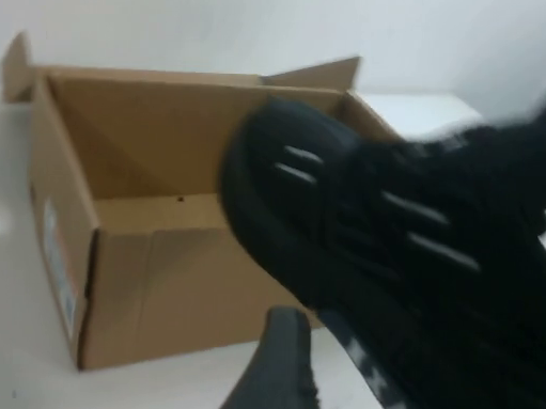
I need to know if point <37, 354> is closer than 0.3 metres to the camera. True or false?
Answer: False.
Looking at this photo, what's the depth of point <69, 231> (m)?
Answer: The depth is 0.435 metres.
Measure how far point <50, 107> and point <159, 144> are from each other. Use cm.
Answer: Approximately 13.7 centimetres.
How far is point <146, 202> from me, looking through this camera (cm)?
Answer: 63.2 centimetres from the camera.
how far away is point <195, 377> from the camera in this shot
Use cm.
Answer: Roughly 46.8 centimetres.
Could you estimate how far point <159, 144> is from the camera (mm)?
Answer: Close to 613 millimetres.
